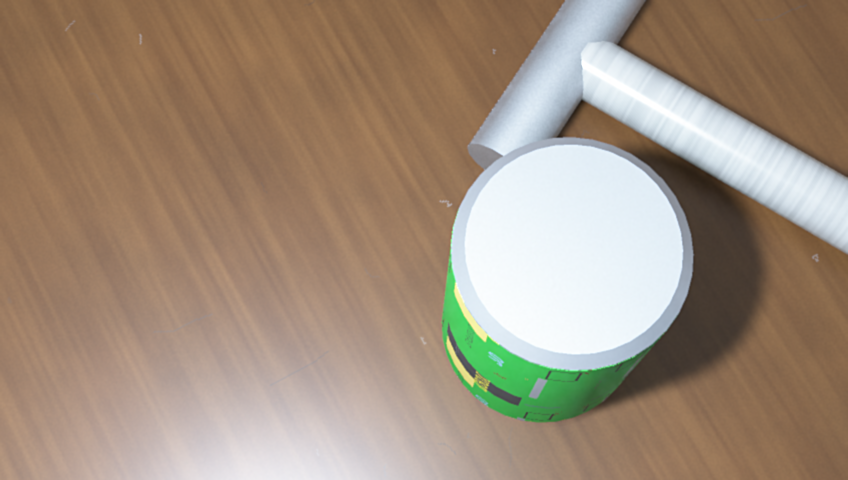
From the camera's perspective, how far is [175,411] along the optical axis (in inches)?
19.41

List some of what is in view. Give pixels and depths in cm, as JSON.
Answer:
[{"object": "can", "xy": [561, 277], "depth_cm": 39.6}]

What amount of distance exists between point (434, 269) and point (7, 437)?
172 millimetres

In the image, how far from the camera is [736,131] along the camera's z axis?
0.501m

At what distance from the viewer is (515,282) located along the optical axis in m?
0.395

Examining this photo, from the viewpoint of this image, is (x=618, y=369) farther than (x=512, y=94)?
No

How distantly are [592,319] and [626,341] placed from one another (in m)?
0.012

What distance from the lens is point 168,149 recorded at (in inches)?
20.58

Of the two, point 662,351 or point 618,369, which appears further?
point 662,351

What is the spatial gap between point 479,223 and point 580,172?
3.5 centimetres

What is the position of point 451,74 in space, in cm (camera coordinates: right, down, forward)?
(1.1, -6.7, 53.4)

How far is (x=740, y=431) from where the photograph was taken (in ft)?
1.621

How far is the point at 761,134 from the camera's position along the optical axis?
50.3 cm

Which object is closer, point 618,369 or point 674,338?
point 618,369

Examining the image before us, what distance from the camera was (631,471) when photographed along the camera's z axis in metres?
0.489

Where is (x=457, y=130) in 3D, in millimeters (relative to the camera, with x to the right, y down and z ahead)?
(13, -44, 527)

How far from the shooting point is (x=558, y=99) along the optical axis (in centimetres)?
50.5

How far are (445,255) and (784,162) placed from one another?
0.437 ft
